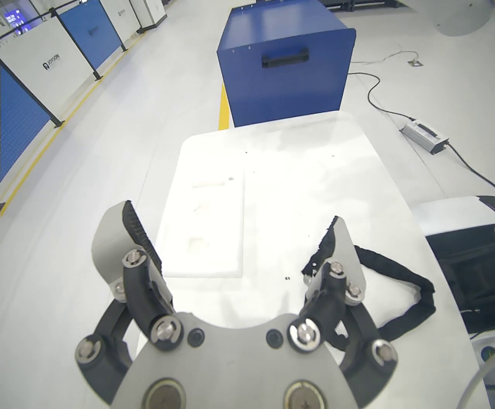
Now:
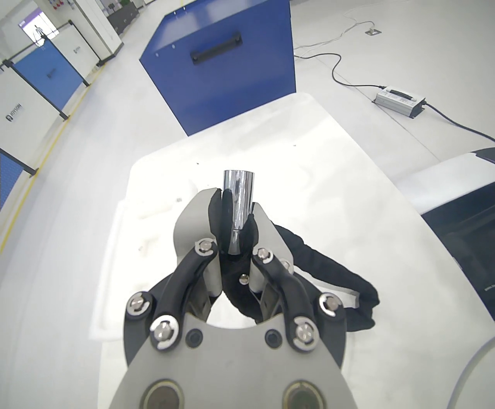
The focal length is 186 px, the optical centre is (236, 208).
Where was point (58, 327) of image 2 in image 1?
[66, 273]
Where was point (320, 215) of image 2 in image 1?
[345, 215]
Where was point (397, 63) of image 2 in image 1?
[431, 99]
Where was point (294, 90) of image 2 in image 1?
[337, 108]
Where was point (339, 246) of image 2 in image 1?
[357, 240]
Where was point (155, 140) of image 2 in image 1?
[186, 119]
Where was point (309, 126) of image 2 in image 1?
[348, 143]
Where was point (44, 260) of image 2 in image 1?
[60, 209]
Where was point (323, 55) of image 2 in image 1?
[363, 74]
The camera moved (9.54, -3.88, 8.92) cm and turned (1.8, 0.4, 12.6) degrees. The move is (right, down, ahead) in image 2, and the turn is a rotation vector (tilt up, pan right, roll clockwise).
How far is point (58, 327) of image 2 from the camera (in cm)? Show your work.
Same point in image 1: (66, 273)
Lens distortion: too large to triangulate
Depth ≈ 108.5 cm
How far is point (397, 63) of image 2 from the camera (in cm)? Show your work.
Same point in image 1: (431, 99)
Lens distortion: too large to triangulate
Depth ≈ 133.3 cm
